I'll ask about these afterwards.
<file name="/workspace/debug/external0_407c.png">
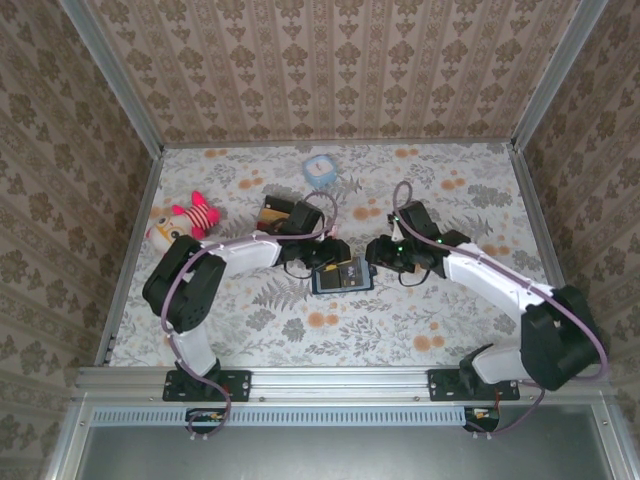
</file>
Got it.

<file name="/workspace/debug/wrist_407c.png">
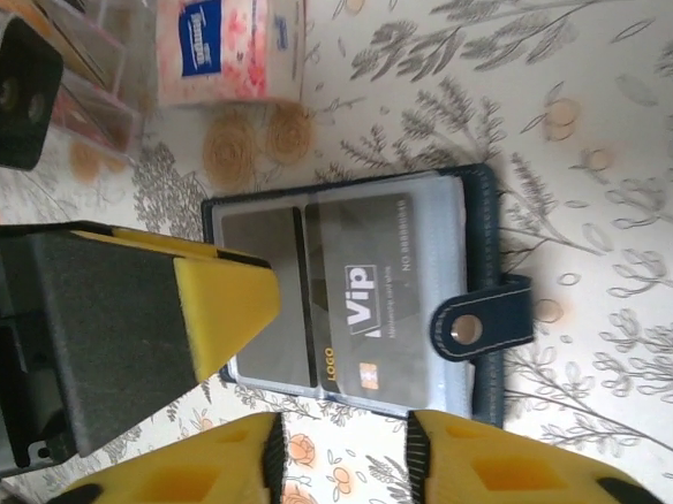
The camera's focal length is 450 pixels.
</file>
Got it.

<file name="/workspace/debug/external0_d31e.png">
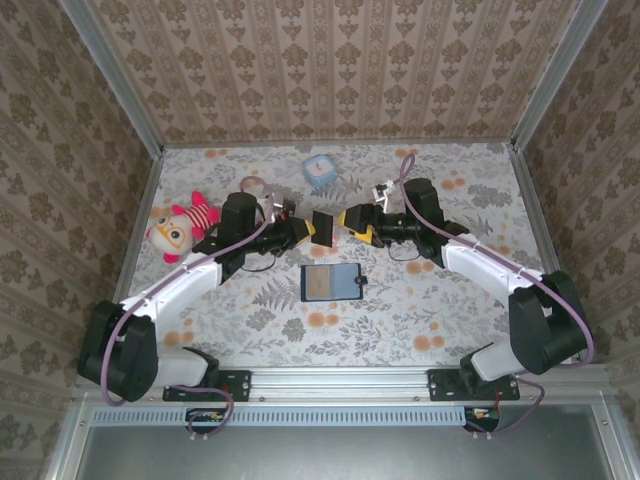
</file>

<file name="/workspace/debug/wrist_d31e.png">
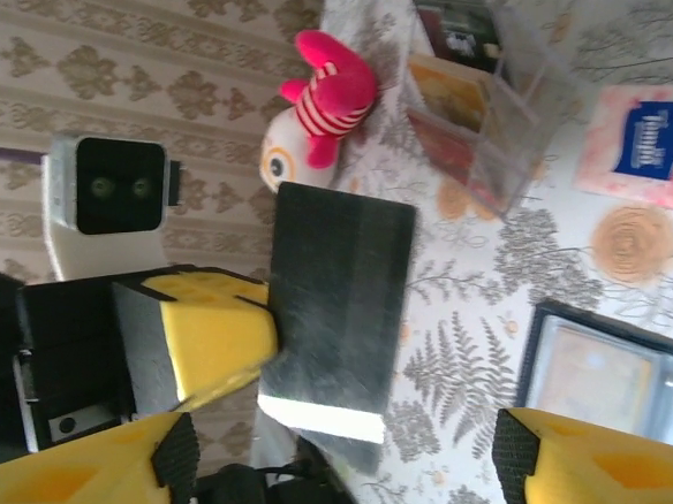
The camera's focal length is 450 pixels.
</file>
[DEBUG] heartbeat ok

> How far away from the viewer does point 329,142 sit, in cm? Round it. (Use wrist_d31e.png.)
49
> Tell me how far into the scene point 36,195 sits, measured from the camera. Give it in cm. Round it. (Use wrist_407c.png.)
37
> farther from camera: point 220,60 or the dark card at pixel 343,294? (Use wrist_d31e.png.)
point 220,60
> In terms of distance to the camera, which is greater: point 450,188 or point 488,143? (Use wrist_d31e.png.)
point 450,188
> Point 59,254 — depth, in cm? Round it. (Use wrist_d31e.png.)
19
